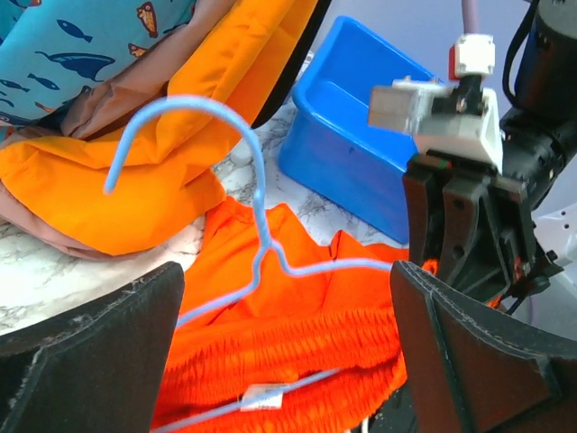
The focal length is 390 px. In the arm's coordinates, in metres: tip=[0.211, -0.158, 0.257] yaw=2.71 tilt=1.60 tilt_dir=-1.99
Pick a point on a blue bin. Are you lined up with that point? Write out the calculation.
Blue bin: at (344, 158)
Where the gripper would land, going straight down: (176, 403)
Gap right in the image: about 0.147 m
Gap up in the image: about 0.317 m
Image right, in the arm's axes = (cos(yaw), sin(yaw)) = (cos(2.71), sin(2.71)) = (-0.908, 0.418)
Image up, in the arm's axes = (-sin(yaw), cos(yaw)) = (-0.418, -0.908)
Move = gap right * image right + gap up * image up = 0.147 * (-0.908, 0.418) + 0.317 * (-0.418, -0.908) = (-0.266, -0.226) m
Goal = tip + move = (0.211, -0.158) + (-0.266, -0.226) = (-0.055, -0.384) m
Length of the move = sqrt((-0.266)^2 + (-0.226)^2) = 0.349 m
Lined up (within 0.02 m)? 0.349 >= 0.02, so no
